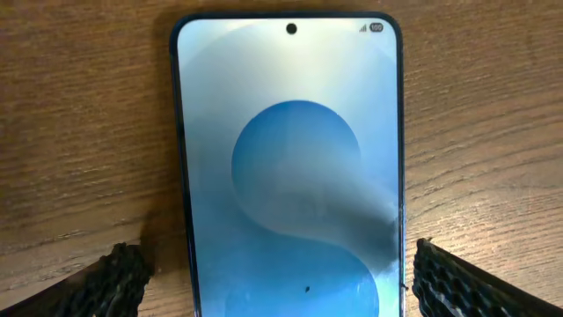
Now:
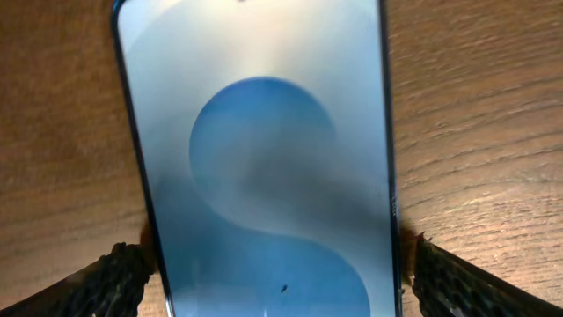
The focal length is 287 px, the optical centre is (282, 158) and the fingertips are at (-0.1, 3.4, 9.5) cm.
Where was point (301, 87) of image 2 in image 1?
[333, 110]
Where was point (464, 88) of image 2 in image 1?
[467, 114]
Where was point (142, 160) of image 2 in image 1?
[185, 171]
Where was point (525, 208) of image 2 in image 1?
[512, 208]
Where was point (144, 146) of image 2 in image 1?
[189, 159]
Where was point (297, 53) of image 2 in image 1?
[331, 82]
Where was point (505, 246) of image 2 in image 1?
[499, 240]
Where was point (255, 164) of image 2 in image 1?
[293, 176]
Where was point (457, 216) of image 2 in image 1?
[464, 216]
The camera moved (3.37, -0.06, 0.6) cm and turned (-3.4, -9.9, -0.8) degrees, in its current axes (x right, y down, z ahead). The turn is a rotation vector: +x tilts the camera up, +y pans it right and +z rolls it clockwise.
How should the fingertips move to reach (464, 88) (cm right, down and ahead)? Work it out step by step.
In image 1: (467, 114)
Lens distortion: small
With the camera's turn undone = (467, 114) rotated by (3.4, 9.9, 0.8) degrees = (551, 92)
Parallax in x = 551 − 464 = 87 px
Pixels from centre = 551 − 282 = 269 px
Depth = (focal length × move right − pixels from centre × move ahead) ÷ parallax = (287 × 3.37 − 269 × 0.6) ÷ 87 = (967.19 − 161.4) ÷ 87 = 805.79 ÷ 87 = 9.3 cm
Right of the camera = (x − centre x) × depth ÷ focal length = (464 − 282) × 9.3 ÷ 287 = 5.9 cm
Down from the camera = (y − centre y) × depth ÷ focal length = (88 − 158) × 9.3 ÷ 287 = -2.3 cm
Offset = (right, down, depth) − fingertips = (5.9, -2.3, 9.3) − (-0.1, 3.4, 9.5) = (6.0, -5.7, -0.2) cm
Is that point where the fingertips would close? no
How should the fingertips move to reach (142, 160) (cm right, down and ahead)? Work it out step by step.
In image 1: (185, 171)
Lens distortion: small
With the camera's turn undone = (185, 171) rotated by (3.4, 9.9, 0.8) degrees = (238, 153)
Parallax in x = 238 − 142 = 96 px
Pixels from centre = 238 − 282 = -44 px
Depth = (focal length × move right − pixels from centre × move ahead) ÷ parallax = (287 × 3.37 − (-44) × 0.6) ÷ 96 = (967.19 − (-26.4)) ÷ 96 = 993.59 ÷ 96 = 10.3 cm
Right of the camera = (x − centre x) × depth ÷ focal length = (142 − 282) × 10.3 ÷ 287 = -5.0 cm
Down from the camera = (y − centre y) × depth ÷ focal length = (160 − 158) × 10.3 ÷ 287 = 0.1 cm
Offset = (right, down, depth) − fingertips = (-5.0, 0.1, 10.3) − (-0.1, 3.4, 9.5) = (-4.9, -3.3, 0.8) cm
Is that point where the fingertips would close? no
